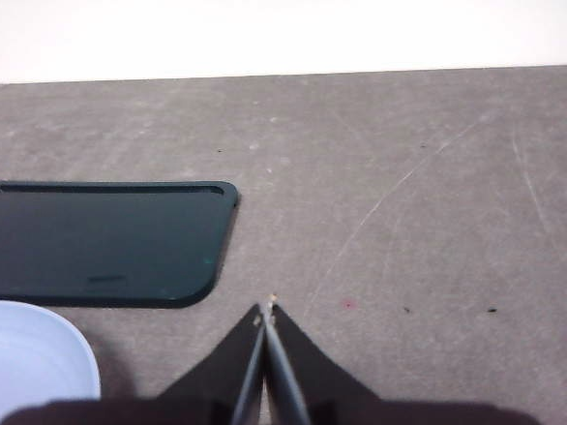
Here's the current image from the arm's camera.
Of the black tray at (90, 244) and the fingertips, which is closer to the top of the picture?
the black tray at (90, 244)
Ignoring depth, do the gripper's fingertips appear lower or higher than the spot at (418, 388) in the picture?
higher
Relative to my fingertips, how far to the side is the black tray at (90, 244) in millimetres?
left 142 millimeters
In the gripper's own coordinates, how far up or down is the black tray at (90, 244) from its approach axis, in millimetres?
down 66 millimeters
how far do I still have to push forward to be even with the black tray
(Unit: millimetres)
223 millimeters
